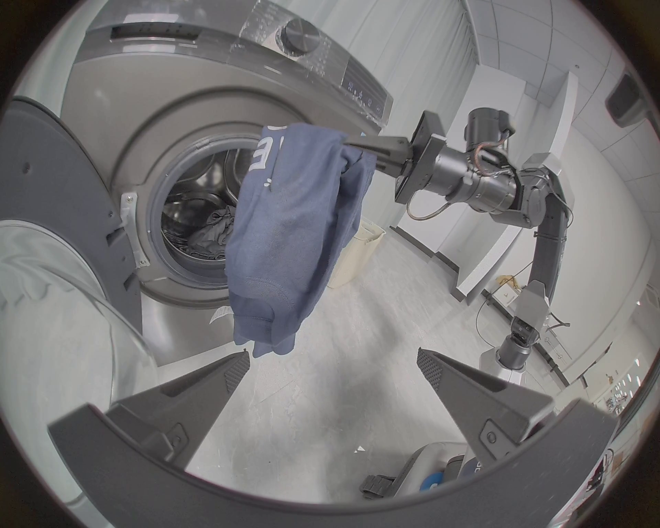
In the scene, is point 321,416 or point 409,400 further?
point 409,400

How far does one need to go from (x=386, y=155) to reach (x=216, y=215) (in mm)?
523

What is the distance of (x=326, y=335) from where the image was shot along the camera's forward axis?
0.739 metres

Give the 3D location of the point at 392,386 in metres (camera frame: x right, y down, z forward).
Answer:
(0.260, 0.520, 0.637)

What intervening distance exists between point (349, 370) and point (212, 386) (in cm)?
70.1

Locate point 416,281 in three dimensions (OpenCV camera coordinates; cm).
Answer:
(79.4, 16.3, 154.4)

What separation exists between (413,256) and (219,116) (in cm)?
223.2

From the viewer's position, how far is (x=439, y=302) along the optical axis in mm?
1406

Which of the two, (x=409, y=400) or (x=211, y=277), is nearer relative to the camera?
(x=211, y=277)

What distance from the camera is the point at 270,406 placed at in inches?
17.25

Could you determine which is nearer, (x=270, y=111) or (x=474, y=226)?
(x=270, y=111)

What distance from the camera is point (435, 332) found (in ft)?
3.413

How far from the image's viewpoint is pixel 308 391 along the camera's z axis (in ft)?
1.716

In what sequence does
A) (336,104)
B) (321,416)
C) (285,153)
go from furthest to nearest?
(321,416) > (336,104) > (285,153)

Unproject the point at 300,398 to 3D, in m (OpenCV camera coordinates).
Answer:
(-0.098, 0.442, 0.492)

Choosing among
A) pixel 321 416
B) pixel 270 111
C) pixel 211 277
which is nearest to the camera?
pixel 270 111

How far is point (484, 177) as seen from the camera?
5.62 inches

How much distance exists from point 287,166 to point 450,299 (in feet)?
6.319

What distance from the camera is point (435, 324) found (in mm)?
1112

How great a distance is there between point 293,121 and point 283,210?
22.5 centimetres

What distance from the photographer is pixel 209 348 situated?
469 mm

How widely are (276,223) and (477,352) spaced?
5.353 feet

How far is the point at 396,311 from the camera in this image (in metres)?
1.063
